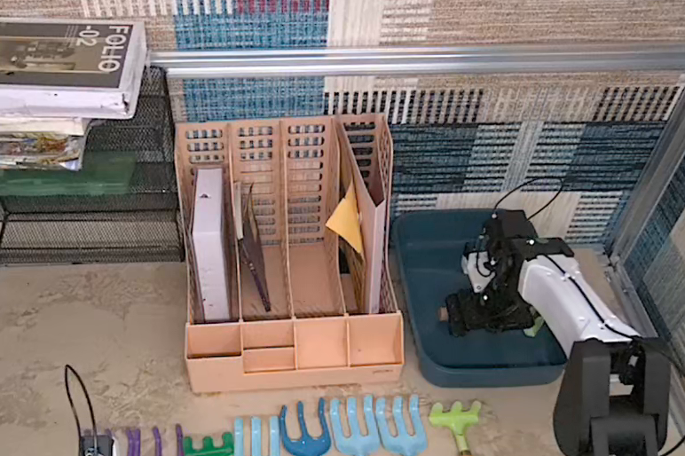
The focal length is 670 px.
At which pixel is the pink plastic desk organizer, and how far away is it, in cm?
(274, 234), 122.3 cm
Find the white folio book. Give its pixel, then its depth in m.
(35, 67), 0.846 m
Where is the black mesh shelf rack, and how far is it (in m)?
(122, 194), 0.968 m
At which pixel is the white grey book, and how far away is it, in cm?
(210, 224), 98.4 cm
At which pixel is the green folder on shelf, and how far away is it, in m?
(97, 175), 1.032 m
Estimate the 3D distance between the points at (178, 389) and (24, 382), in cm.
24.9
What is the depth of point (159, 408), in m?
1.037
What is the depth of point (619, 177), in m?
1.163
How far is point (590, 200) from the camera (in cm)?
120.4
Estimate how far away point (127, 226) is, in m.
1.230
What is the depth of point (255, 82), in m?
1.014
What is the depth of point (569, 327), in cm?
73.1
